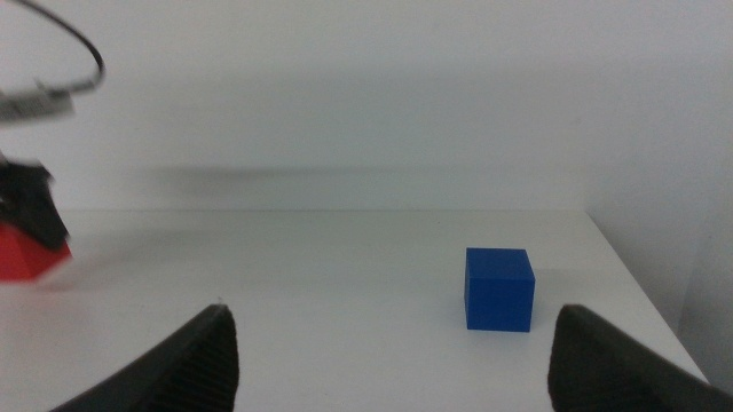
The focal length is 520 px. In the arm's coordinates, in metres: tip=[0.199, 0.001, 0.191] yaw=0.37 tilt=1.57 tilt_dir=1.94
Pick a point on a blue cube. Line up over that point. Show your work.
Blue cube: pixel (499, 290)
Going straight down, the gripper lands: below the picture
Offset right in the picture ≈ 0.094 m
Offset up in the picture ≈ 0.264 m
Picture right, in the arm's axes = (cos(yaw), sin(yaw)) = (cos(0.37), sin(0.37)) = (0.932, 0.362)
Picture up, in the arm's axes = (-sin(yaw), cos(yaw)) = (-0.362, 0.932)
Move = offset right * picture right + offset up * picture up = 0.094 * (0.932, 0.362) + 0.264 * (-0.362, 0.932) = (-0.008, 0.280) m
Goal = tip + move = (0.199, 0.001) + (-0.008, 0.280) = (0.191, 0.281) m
Length of the move = sqrt((-0.008)^2 + 0.280^2) = 0.280 m
Lined up already (within 0.02 m)? 0.280 >= 0.02, so no
